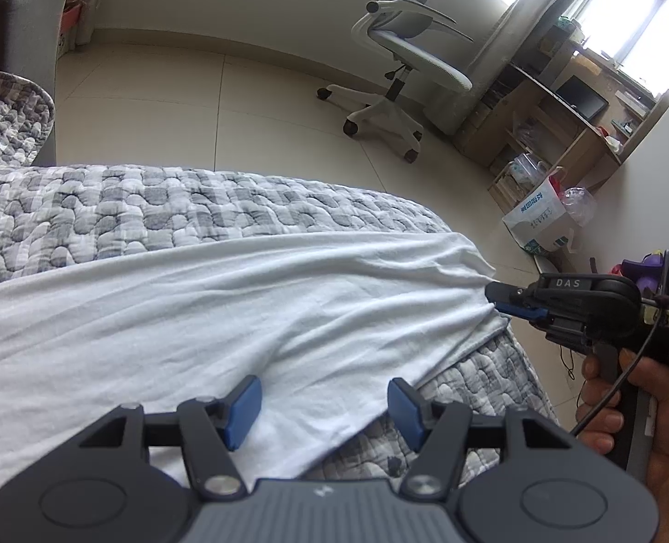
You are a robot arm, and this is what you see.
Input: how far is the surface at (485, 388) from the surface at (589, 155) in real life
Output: 1790 millimetres
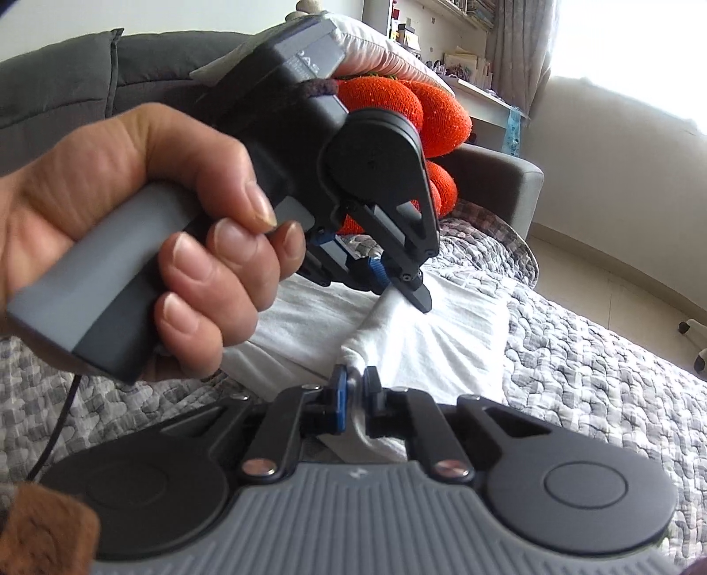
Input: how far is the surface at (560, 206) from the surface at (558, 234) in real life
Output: 180 millimetres
